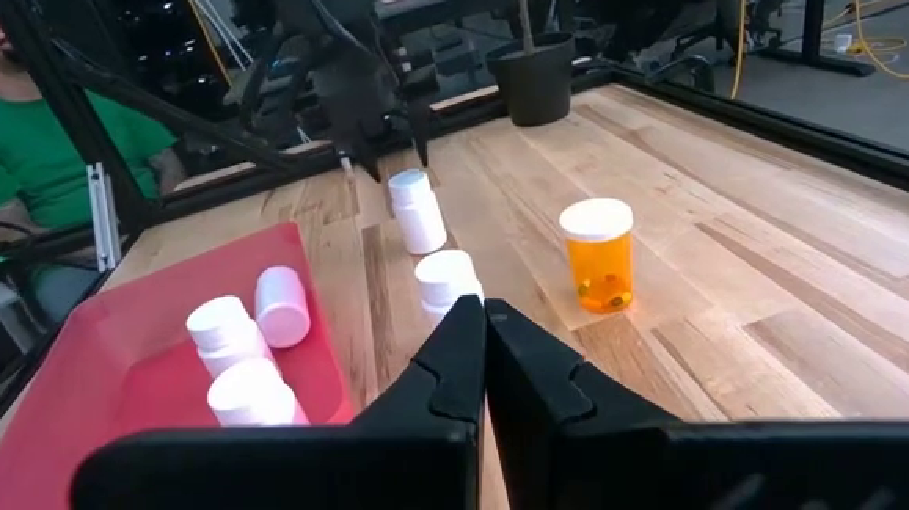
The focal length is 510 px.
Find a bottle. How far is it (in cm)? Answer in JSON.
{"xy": [416, 203], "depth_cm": 44.9}
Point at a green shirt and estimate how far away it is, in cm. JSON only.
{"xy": [3, 154], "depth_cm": 122.4}
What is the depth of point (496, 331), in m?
0.087
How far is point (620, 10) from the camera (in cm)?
282.4
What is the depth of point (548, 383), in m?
0.067
